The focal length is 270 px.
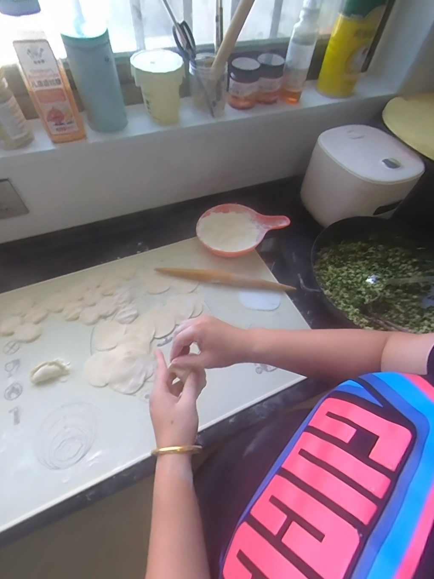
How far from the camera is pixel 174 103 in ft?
1.899

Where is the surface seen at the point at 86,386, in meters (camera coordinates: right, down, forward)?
(-0.248, 0.184, 0.516)

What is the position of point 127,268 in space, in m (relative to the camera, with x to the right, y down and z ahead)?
(-0.222, -0.054, 0.676)

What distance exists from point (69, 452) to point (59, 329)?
9.42 inches

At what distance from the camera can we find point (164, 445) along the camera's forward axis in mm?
305

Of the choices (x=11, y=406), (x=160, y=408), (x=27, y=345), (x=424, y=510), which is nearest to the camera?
(x=424, y=510)

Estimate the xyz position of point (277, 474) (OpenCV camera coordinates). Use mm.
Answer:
(49, 150, 220)

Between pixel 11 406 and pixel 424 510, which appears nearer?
pixel 424 510

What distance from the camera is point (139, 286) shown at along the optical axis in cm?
65.0

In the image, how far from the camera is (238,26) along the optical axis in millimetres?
521

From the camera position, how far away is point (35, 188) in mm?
606

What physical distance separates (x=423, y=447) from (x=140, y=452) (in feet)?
1.400

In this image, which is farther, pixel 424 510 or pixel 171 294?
pixel 171 294

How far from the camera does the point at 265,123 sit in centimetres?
71.4

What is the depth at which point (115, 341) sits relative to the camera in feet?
1.847

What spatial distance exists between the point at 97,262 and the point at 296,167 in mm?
676

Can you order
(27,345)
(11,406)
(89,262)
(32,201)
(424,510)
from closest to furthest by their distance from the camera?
(424,510)
(11,406)
(27,345)
(32,201)
(89,262)

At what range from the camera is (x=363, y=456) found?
7.67 inches

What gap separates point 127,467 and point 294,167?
0.854m

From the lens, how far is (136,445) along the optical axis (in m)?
0.469

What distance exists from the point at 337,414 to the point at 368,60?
3.633 ft

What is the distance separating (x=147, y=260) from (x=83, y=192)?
23.1 centimetres

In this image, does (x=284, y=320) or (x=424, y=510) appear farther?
(x=284, y=320)
